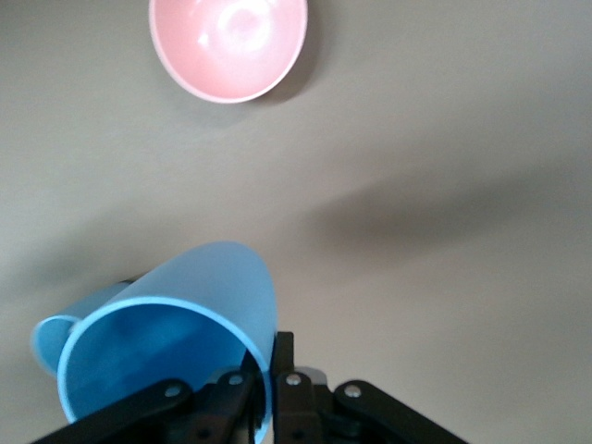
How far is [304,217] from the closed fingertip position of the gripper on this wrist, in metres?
0.24

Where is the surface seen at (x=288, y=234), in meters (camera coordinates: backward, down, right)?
(-0.404, 0.012, -0.011)

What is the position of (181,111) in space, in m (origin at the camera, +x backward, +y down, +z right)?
(-0.379, -0.119, -0.124)

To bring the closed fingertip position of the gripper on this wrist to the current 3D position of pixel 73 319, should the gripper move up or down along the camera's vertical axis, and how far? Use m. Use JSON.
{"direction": "down", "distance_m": 0.036}

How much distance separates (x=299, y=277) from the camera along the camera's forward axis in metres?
0.42

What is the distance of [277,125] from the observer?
0.37 meters

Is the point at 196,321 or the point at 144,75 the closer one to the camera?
the point at 196,321

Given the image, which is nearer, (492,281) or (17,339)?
(492,281)

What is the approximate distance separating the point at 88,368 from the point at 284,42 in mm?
291

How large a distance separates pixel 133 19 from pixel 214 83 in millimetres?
118

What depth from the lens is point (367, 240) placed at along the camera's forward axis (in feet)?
1.29

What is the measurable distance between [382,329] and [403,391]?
92 mm

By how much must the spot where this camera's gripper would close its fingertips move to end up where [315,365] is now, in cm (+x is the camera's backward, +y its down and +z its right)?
(-28.3, 11.9, 3.3)

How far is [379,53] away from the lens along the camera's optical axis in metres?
0.34

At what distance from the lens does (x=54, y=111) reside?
1.296 ft

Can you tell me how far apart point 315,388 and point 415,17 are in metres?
0.34

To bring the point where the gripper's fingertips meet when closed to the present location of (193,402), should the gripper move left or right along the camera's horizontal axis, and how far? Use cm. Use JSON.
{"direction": "left", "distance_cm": 2.2}

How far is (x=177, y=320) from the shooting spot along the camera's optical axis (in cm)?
20.9

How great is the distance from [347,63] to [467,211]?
19.5cm

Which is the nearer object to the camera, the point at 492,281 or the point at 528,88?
the point at 528,88

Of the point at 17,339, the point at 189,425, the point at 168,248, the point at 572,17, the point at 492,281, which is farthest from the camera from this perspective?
the point at 17,339

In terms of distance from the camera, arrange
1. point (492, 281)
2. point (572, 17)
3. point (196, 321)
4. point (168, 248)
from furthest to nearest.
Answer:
point (168, 248)
point (492, 281)
point (572, 17)
point (196, 321)

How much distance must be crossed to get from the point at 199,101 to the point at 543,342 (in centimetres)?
46.6

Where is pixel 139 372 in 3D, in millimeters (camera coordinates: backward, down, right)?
(-173, 73, -77)

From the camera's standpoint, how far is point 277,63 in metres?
0.32

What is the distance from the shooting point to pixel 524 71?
0.33 meters

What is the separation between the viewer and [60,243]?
1.450 ft
